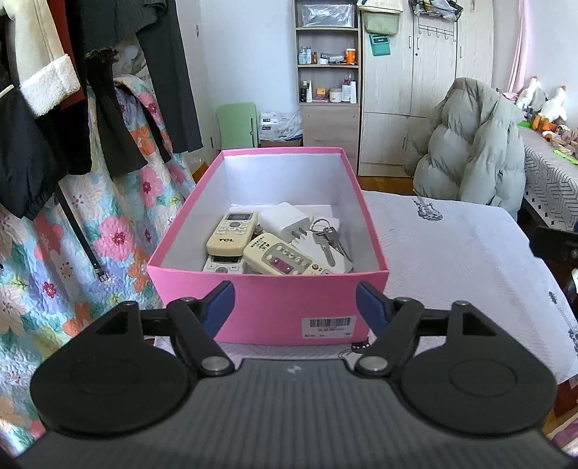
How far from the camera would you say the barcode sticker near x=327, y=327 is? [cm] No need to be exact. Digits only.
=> 23
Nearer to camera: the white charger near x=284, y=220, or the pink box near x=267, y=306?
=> pink box
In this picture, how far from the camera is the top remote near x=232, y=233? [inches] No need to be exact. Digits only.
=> 15
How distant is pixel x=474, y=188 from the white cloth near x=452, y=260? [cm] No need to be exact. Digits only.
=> 60
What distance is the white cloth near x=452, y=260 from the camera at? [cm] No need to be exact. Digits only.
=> 35
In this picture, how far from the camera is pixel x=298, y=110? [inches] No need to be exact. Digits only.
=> 83
